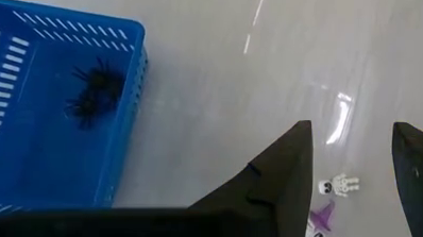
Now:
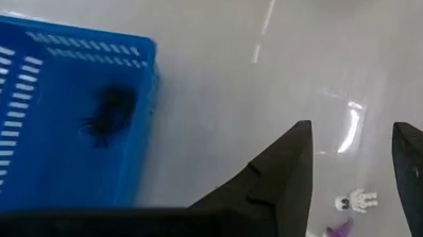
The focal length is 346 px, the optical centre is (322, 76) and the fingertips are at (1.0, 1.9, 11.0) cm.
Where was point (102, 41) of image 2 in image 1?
[89, 24]
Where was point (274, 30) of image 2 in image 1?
[265, 18]
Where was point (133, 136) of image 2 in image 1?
[119, 120]
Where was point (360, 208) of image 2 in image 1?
[342, 192]
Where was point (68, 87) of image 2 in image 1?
[54, 69]
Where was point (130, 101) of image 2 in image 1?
[116, 84]
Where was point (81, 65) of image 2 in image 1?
[68, 47]
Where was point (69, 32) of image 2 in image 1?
[56, 13]
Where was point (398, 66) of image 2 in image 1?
[387, 59]
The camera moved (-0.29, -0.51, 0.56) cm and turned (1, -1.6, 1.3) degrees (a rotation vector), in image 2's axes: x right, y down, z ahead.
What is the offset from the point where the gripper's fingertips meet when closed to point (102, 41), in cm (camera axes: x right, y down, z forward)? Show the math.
Match in image 1: (89, 24)
Lens distortion: small
With the camera's turn undone = (89, 24) rotated by (-1, 1.6, -1.3) degrees = (102, 36)
Shift in y = 36 − 41 = -5 px, too small to triangulate
Estimated depth ≈ 24.0 cm
Right of the camera ≈ -15.5 cm
Down from the camera ≈ -2.4 cm
From the fingertips = (right, down, depth) − fingertips = (-15.5, -2.4, 24.0) − (1.0, 1.9, 11.0) = (-16.5, -4.3, 13.0) cm
If I closed now, would that point be between the fingertips? no
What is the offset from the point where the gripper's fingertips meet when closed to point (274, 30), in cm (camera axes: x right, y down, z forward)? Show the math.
Match in image 1: (265, 18)
Lens distortion: small
With the camera's turn undone = (265, 18) rotated by (-1, 1.6, -1.3) degrees = (274, 26)
Shift in y = 26 − 30 = -4 px, too small to triangulate
Estimated depth ≈ 31.1 cm
Right of the camera = (x − centre x) × depth ÷ focal length = (274 − 322) × 31.1 ÷ 346 = -4.3 cm
Down from the camera = (y − centre y) × depth ÷ focal length = (30 − 76) × 31.1 ÷ 346 = -4.1 cm
From the fingertips = (right, down, depth) − fingertips = (-4.3, -4.1, 31.1) − (1.0, 1.9, 11.0) = (-5.3, -6.0, 20.1) cm
If I closed now, would that point be between the fingertips? no
